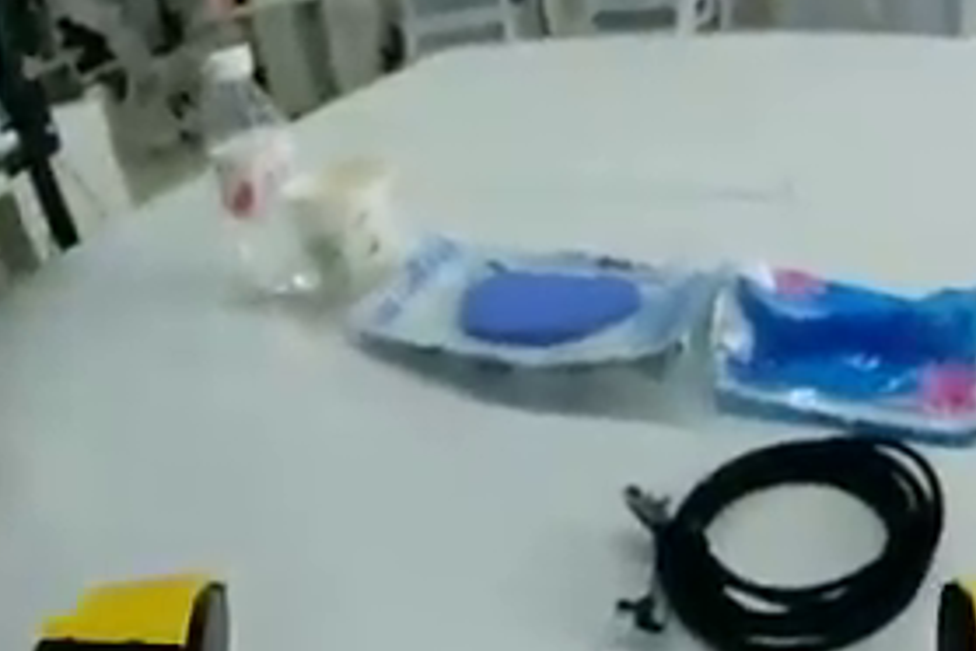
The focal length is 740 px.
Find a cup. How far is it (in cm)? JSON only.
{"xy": [341, 208], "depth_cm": 44.4}
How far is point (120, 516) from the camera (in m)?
0.312
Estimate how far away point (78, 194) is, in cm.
178.9
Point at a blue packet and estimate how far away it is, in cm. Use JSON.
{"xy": [823, 351], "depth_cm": 33.6}
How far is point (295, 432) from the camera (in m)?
0.363
